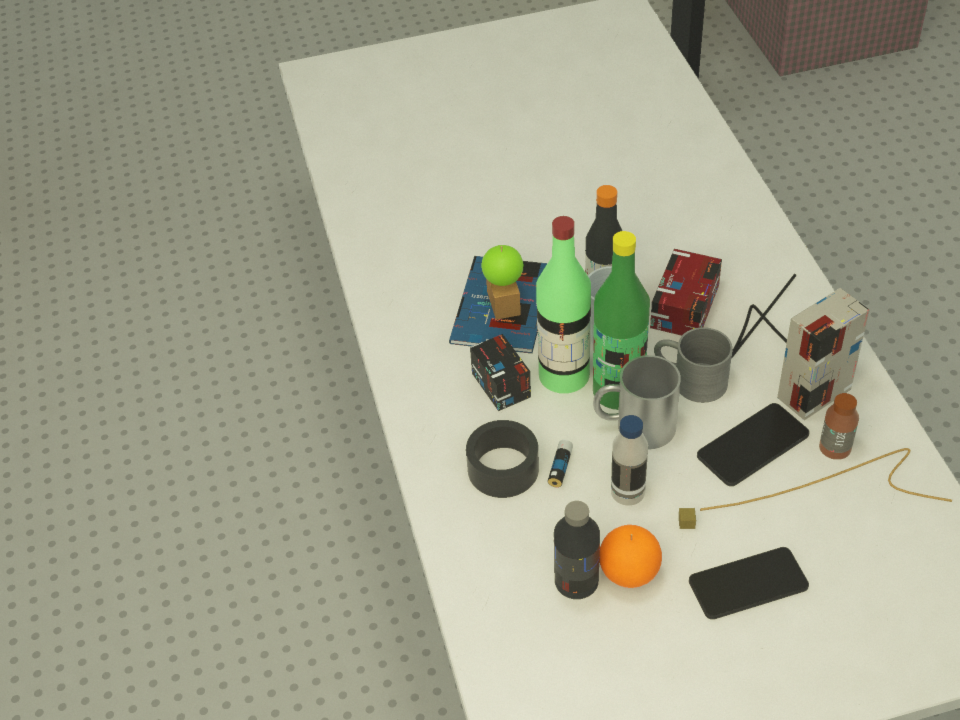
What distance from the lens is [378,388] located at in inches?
79.17

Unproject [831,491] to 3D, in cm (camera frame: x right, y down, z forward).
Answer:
(48.0, 17.9, 184.4)

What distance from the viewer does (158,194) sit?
3.27 m

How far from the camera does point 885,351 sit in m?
2.81

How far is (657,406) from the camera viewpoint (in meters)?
1.84

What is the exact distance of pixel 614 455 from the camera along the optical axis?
5.858ft

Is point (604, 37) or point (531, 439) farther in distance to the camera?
point (604, 37)

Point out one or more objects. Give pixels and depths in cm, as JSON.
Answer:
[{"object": "bottle", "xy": [619, 319], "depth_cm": 182.2}]

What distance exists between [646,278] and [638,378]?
10.86 inches

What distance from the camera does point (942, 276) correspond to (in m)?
2.95

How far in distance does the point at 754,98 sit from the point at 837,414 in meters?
1.75

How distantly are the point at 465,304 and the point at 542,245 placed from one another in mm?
186

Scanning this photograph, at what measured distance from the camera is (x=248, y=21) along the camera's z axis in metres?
3.75

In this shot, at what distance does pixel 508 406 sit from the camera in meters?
1.97

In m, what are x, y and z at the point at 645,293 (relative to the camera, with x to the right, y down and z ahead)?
(0.225, -0.090, 1.833)

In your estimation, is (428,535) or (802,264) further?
(802,264)

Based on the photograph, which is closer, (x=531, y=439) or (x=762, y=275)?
(x=531, y=439)

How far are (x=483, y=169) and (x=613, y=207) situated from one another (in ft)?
1.49
